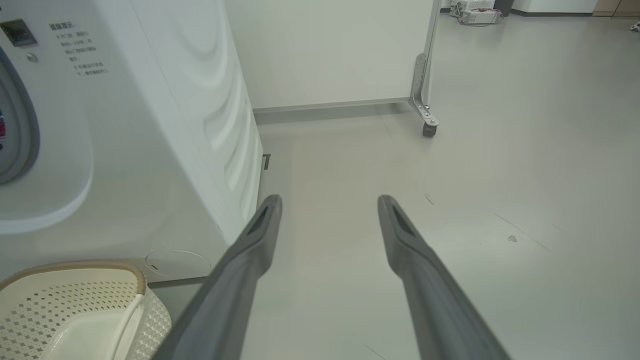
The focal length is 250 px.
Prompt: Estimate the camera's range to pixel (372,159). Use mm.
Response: 773 millimeters

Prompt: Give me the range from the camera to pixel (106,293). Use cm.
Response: 43.3 centimeters

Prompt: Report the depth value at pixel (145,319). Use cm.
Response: 34.5 centimeters

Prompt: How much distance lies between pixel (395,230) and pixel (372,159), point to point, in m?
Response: 0.707 meters

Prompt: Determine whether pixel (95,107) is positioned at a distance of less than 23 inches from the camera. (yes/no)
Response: yes

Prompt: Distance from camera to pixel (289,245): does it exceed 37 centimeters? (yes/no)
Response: yes

